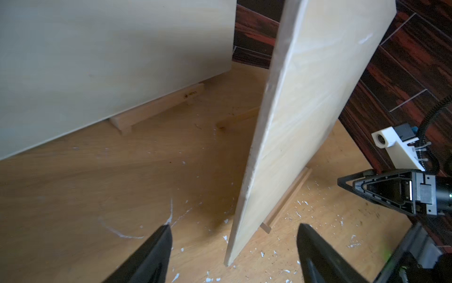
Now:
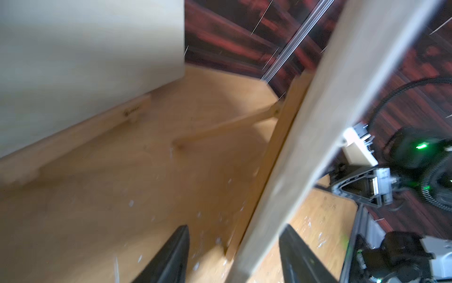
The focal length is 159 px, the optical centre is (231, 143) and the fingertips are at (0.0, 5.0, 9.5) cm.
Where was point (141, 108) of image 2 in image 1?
[196, 93]
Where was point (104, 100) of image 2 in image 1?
[173, 84]
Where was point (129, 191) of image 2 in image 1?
[182, 154]
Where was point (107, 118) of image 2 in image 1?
[174, 97]
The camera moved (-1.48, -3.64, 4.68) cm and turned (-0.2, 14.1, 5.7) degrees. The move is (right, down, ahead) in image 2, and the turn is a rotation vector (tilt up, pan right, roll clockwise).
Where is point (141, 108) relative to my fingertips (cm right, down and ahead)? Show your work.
In image 1: (196, 93)
Lens distortion: small, but non-square pixels can throw off triangulation
Depth by eye ≈ 28.0 cm
Right of the camera ≈ -16.0 cm
Down from the camera ≈ -5.7 cm
Offset = (right, down, depth) - fingertips = (-16.0, -5.7, 28.0) - (0.0, 5.0, 9.5) = (-16.0, -10.7, 18.5) cm
Would closing now pinch that exact spot? no
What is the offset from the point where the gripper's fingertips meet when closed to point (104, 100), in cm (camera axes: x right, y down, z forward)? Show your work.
In image 1: (173, 84)
Lens distortion: small, but non-square pixels can throw off triangulation
Depth by eye ≈ 23.3 cm
Right of the camera ≈ -18.6 cm
Down from the camera ≈ -5.9 cm
Offset = (right, down, depth) - fingertips = (-18.6, -5.9, 23.3) - (0.0, 5.0, 9.5) = (-18.6, -10.9, 13.8) cm
Would closing now pinch that exact spot? no
